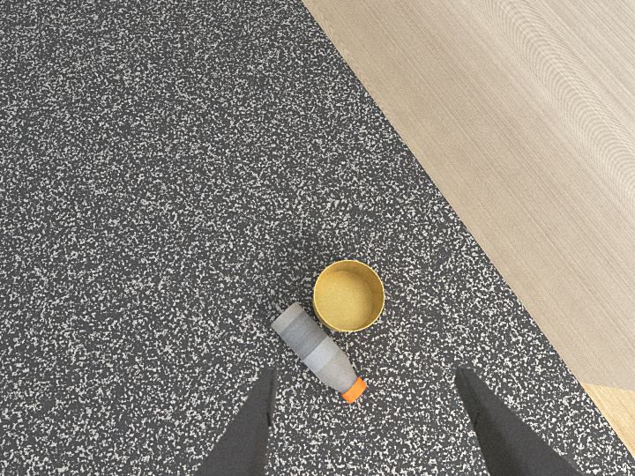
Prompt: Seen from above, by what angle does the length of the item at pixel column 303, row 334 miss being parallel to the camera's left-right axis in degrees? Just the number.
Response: 46

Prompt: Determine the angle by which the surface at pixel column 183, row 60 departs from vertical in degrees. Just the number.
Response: 90

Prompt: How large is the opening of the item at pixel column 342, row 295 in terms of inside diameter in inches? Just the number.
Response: 3.2

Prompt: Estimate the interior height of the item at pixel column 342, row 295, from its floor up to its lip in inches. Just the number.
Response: 2.6

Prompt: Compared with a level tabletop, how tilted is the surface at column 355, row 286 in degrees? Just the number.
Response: 0

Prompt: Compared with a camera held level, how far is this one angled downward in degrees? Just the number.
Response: 74

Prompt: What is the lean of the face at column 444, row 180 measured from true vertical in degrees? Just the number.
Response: 0

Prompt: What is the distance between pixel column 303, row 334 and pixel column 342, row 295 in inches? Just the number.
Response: 3.2

